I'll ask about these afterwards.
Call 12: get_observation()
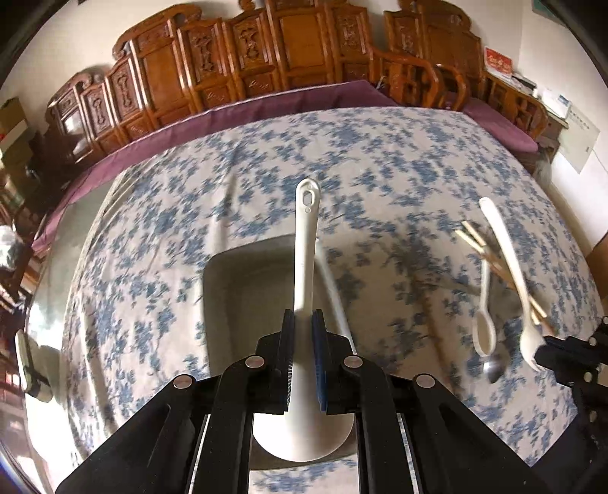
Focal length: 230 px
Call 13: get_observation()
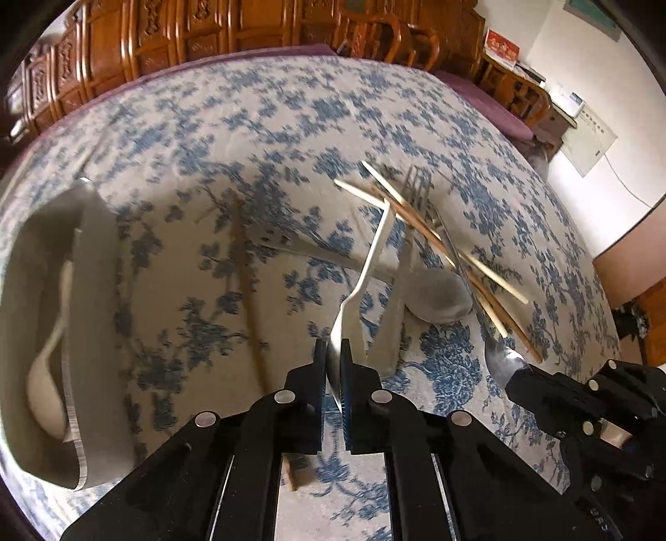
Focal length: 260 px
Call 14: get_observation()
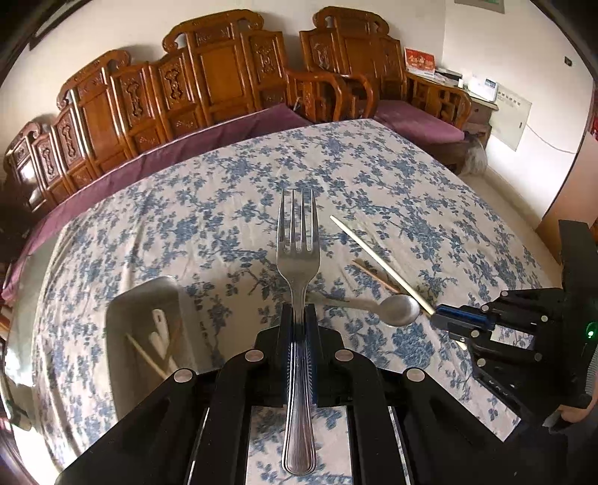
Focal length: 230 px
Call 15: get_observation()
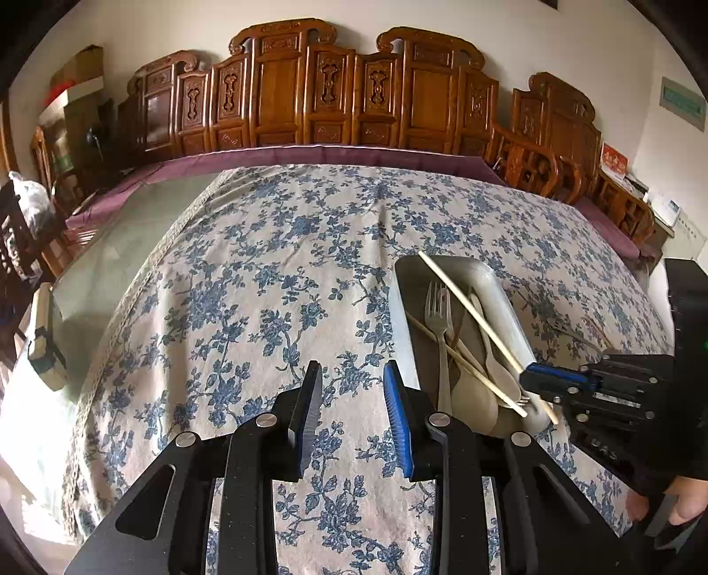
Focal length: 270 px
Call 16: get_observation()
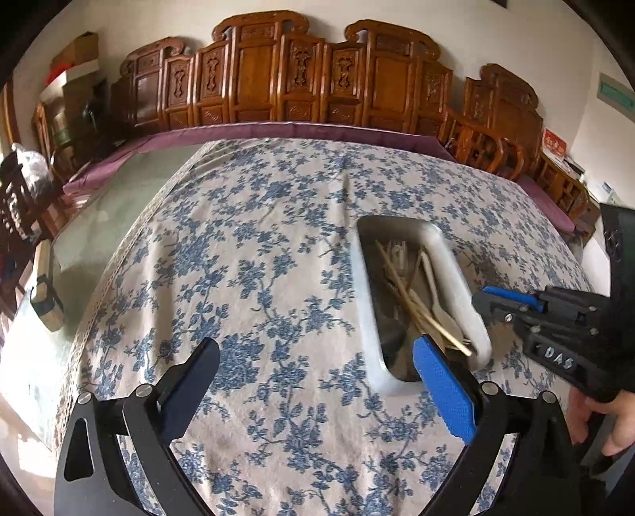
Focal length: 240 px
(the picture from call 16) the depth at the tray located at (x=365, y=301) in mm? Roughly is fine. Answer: Roughly 232 mm.
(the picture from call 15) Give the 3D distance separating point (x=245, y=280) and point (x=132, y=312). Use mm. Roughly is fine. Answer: About 174 mm.
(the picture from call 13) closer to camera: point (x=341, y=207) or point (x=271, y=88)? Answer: Looks like point (x=341, y=207).
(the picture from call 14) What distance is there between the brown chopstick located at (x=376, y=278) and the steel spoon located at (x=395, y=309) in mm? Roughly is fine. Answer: 50 mm or so.
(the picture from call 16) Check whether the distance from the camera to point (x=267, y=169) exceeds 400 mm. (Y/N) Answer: Y.
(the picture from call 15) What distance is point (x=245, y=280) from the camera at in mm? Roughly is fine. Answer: Maybe 328 mm.
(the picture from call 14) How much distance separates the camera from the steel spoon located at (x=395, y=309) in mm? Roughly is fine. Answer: About 249 mm from the camera.
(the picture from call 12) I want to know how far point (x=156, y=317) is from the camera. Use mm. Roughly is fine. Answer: I'd say 254 mm.
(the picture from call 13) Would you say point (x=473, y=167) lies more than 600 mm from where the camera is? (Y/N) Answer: N.
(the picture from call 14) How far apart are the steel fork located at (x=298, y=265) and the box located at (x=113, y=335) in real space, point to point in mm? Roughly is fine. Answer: 255 mm or so.
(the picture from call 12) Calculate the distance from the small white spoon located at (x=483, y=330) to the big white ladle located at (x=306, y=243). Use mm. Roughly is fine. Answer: My estimate is 232 mm.
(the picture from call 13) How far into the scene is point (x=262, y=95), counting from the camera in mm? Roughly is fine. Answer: It's roughly 269 mm from the lens.
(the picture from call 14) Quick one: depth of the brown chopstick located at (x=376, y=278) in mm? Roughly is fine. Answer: Roughly 283 mm from the viewpoint.
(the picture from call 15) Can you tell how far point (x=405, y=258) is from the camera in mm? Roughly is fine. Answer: It's roughly 287 mm from the lens.
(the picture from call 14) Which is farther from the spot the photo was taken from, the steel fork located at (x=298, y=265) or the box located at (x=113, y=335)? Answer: The box is more distant.
